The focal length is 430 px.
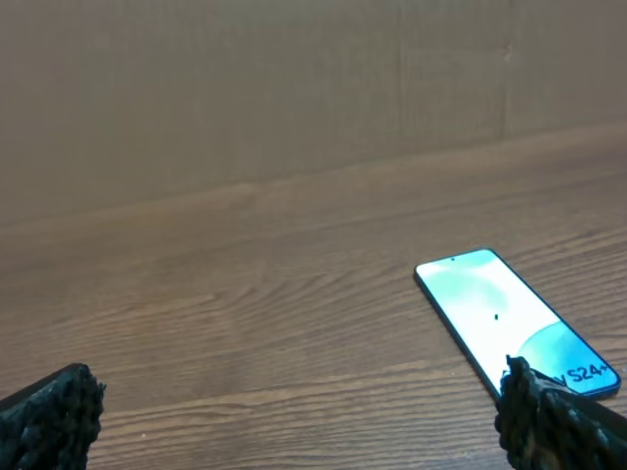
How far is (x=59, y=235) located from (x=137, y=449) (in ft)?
1.324

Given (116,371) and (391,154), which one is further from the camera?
(391,154)

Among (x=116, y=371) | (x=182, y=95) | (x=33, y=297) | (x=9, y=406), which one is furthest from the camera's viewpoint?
(x=182, y=95)

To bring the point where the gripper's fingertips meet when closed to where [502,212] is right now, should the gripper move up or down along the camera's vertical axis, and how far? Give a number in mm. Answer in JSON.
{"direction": "up", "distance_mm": 58}

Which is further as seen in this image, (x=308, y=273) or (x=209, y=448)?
(x=308, y=273)

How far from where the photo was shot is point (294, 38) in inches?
21.27

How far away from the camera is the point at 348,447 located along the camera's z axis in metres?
0.258

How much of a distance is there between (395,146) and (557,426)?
0.568 m

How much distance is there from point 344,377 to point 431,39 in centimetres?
45.5

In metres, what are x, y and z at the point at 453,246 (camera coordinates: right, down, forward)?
(0.136, 0.011, 0.416)

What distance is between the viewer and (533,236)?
16.11 inches

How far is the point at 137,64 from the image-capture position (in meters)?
0.539

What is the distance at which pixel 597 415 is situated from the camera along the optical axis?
7.1cm

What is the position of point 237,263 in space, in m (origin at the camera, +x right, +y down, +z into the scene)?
(-0.081, 0.030, 0.449)

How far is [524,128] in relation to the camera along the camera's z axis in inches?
24.33

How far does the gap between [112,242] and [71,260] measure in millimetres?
52

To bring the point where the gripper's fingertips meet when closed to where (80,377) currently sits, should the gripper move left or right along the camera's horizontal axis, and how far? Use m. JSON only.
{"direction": "left", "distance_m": 0.047}

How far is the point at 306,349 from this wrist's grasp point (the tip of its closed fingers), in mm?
242

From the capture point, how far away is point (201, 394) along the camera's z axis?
1.008 feet

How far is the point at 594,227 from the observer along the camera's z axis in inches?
16.00

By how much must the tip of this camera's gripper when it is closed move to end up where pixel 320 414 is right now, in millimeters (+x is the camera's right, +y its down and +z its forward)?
(8, 85, 184)

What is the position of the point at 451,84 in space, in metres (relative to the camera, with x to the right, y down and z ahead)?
(0.188, -0.206, 0.581)

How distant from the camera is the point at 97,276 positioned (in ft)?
1.539

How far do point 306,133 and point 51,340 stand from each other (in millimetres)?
396

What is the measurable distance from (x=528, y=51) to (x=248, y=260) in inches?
18.24

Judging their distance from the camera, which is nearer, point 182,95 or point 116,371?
point 116,371

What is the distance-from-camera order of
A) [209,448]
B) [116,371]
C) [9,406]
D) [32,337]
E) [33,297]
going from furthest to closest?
[33,297] > [32,337] > [116,371] > [209,448] > [9,406]
